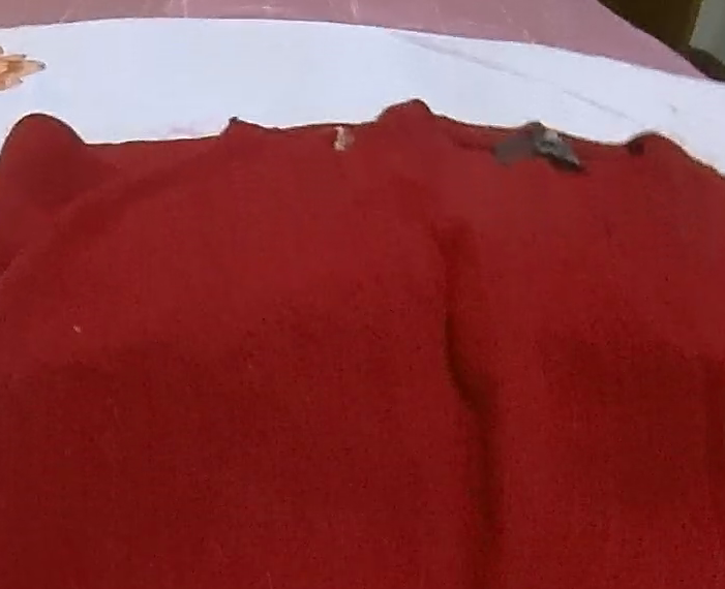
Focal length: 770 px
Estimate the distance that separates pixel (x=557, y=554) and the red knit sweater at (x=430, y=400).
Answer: 5 cm
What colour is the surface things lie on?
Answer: White
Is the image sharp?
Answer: No, the image looks soft and a bit grainy.
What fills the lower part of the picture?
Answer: It is a red garment laid out flat with some folds.
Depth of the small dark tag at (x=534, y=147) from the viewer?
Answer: 34 cm
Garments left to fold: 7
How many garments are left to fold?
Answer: There are 7 garments left to fold.
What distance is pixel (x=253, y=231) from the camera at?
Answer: 23 cm
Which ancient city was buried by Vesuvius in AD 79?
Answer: Pompeii was buried when Vesuvius erupted in AD 79.
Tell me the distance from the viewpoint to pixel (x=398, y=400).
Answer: 18 cm
